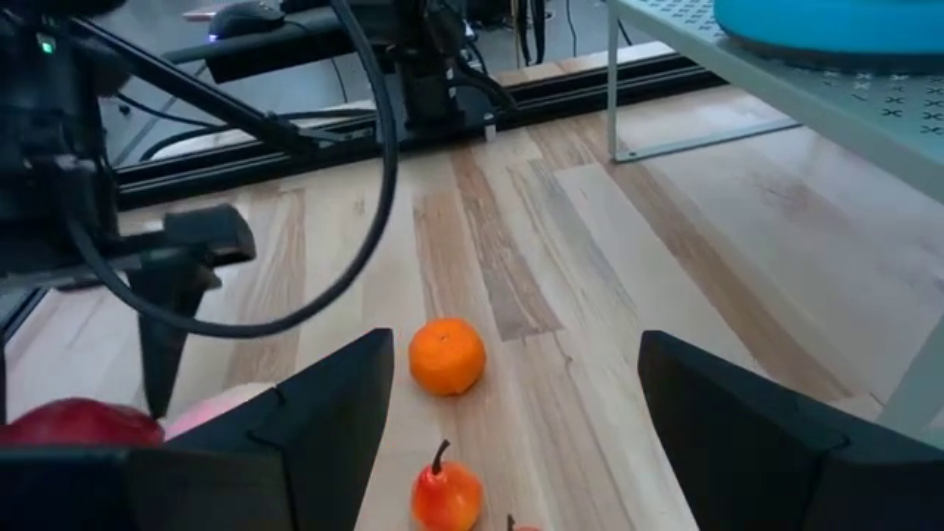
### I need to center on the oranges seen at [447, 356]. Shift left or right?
I'd say left.

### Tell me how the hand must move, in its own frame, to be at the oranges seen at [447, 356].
Shift 2.6 cm to the left, 7.9 cm down and 12.9 cm forward.

